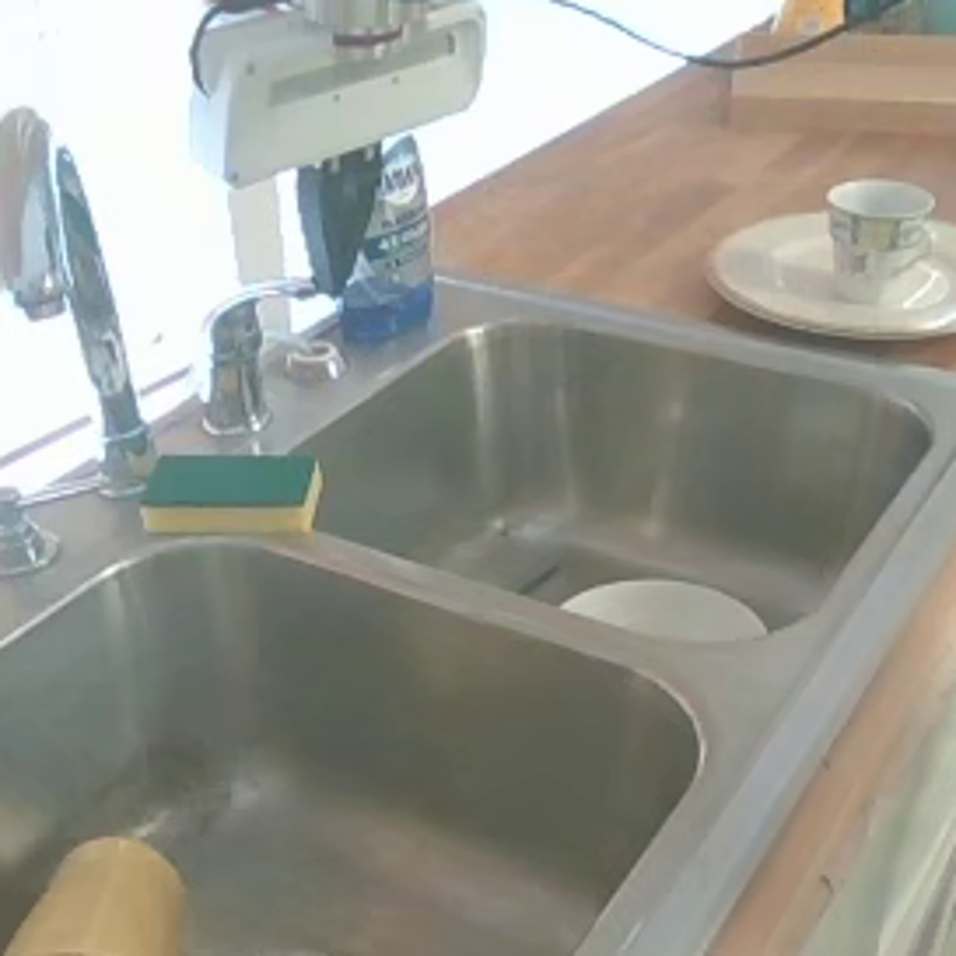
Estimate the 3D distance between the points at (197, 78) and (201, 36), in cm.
2.1
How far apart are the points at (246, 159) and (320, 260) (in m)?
0.117
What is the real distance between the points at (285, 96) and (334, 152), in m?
0.062
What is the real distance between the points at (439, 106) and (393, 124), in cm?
3.7
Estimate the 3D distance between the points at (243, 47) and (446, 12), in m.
0.136
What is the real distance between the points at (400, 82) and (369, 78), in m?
0.026
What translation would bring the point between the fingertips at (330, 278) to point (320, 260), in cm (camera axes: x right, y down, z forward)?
-0.4, -0.7, -1.7
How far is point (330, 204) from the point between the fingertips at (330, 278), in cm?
6.0
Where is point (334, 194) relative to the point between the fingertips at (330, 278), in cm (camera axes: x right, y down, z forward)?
0.8, -3.8, -5.3
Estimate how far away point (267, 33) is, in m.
0.696
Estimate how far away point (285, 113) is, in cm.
72.9
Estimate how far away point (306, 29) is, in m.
0.712
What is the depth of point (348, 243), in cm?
82.9
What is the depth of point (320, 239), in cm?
82.1
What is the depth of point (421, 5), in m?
0.732
